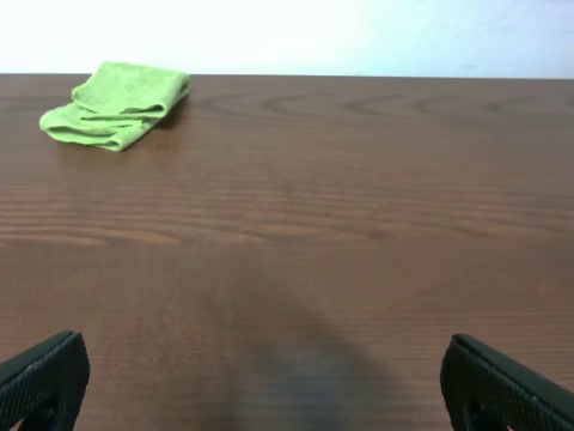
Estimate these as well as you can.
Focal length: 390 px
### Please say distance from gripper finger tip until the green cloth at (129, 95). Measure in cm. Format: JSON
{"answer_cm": 43.8}

